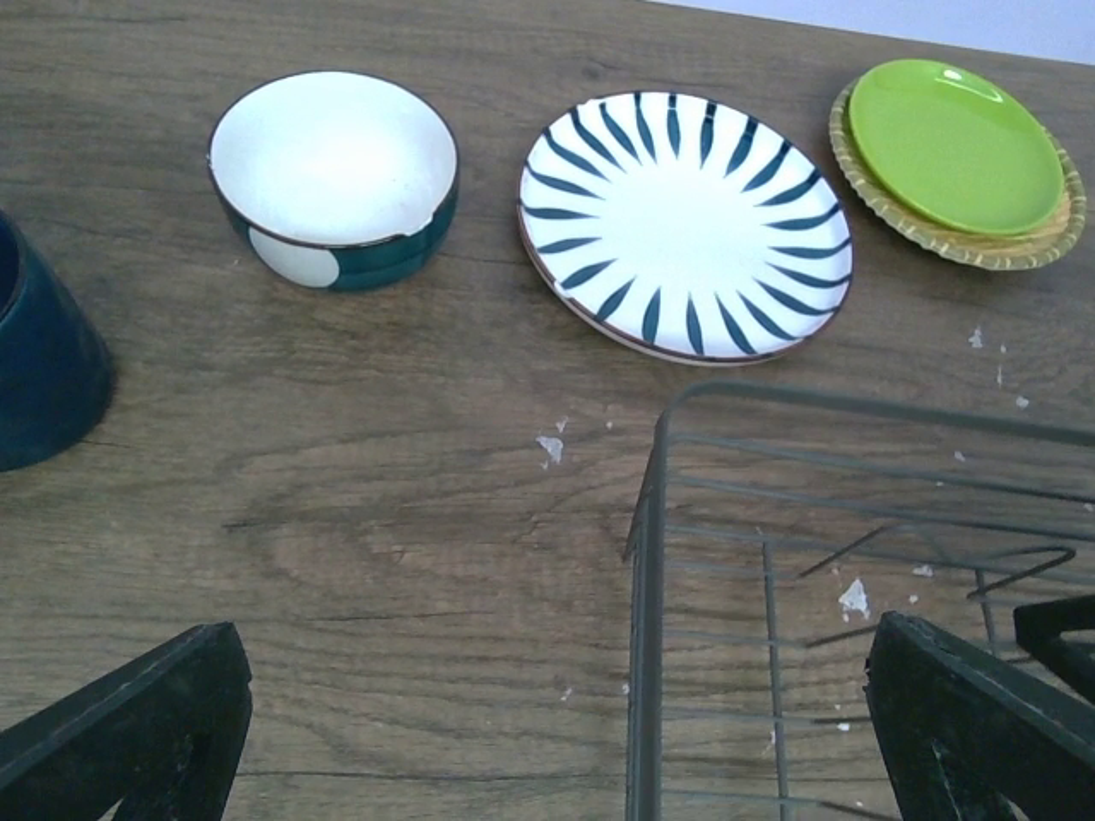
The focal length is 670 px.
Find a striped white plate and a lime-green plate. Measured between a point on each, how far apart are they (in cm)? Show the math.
Striped white plate: at (678, 223), depth ≈ 40.1 cm
Lime-green plate: at (948, 141), depth ≈ 45.6 cm
Gap in the image plane ≈ 21.0 cm
Depth gap = 45.6 − 40.1 = 5.5 cm
Straight-line distance = √(gap in the image plane² + depth gap²) = √(21.0² + 5.5²) = 21.7 cm
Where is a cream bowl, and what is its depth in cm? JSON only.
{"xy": [332, 163], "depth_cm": 36.3}
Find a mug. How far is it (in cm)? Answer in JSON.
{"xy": [55, 360], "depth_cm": 26.0}
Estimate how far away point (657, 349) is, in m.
0.34
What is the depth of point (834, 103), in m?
0.48
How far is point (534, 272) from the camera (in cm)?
37.7
